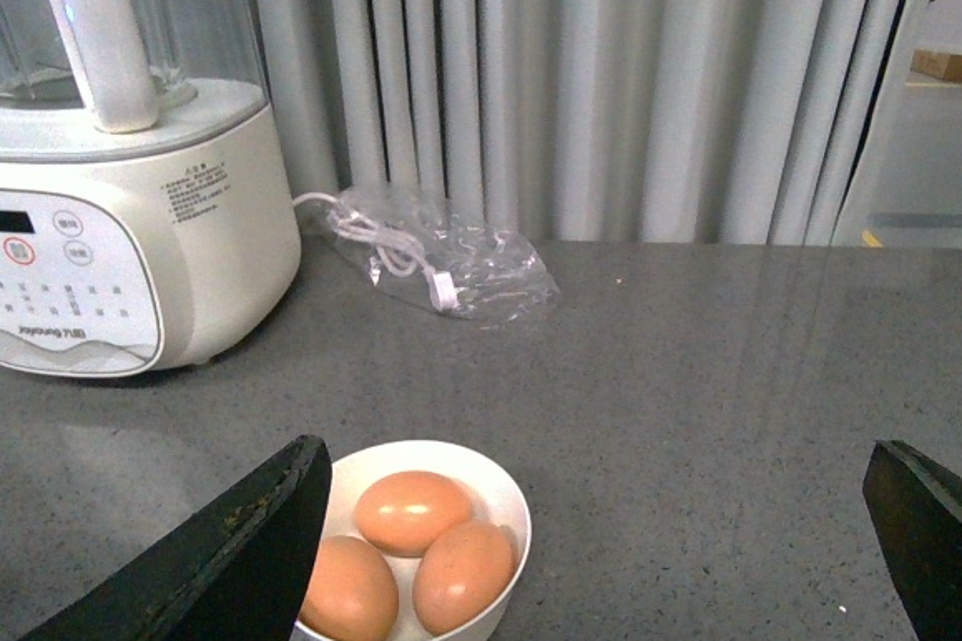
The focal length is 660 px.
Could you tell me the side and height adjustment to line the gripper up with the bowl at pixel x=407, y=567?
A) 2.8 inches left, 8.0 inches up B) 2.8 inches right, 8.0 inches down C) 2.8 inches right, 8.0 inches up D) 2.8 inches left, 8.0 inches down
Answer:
D) 2.8 inches left, 8.0 inches down
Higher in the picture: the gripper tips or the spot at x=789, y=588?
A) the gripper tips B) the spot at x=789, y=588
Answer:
A) the gripper tips
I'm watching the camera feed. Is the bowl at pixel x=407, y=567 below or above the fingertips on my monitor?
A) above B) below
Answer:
B) below
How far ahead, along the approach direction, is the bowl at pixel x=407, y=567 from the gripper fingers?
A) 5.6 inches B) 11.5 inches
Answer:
A) 5.6 inches
